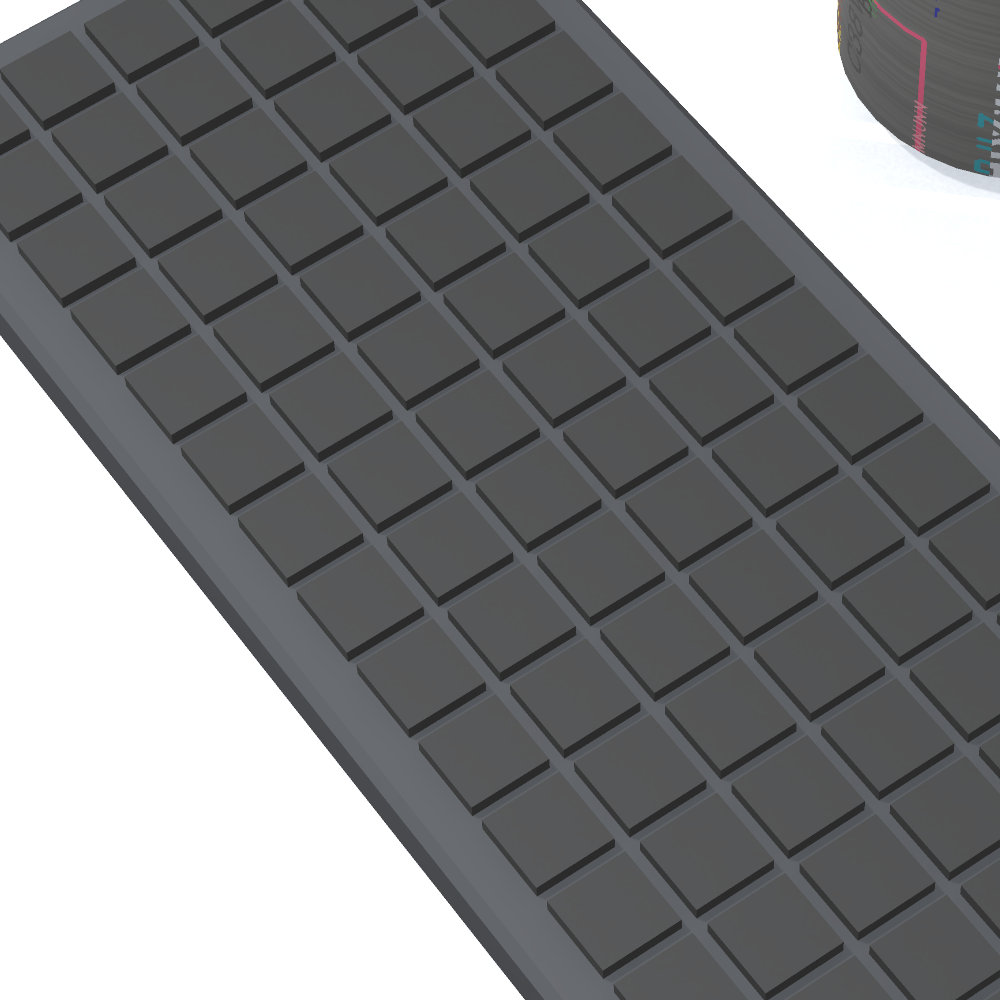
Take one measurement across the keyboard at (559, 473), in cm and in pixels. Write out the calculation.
Actual span ≈ 13.1 cm
Endpoints: (283, 692), (829, 261)
Span in the image = √((829 - 283)² + (692 - 261)²) = 696 px
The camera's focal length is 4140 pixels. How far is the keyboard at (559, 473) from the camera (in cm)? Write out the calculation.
Depth = focal length × actual span / span in the image = 4140 × 13.1 / 696 = 77.9 cm
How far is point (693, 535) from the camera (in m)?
0.724
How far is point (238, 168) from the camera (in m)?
0.775
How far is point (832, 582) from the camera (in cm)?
71.8
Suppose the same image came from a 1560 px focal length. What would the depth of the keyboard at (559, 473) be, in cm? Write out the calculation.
Depth = focal length × actual span / span in the image = 1560 × 13.1 / 696 = 29.4 cm
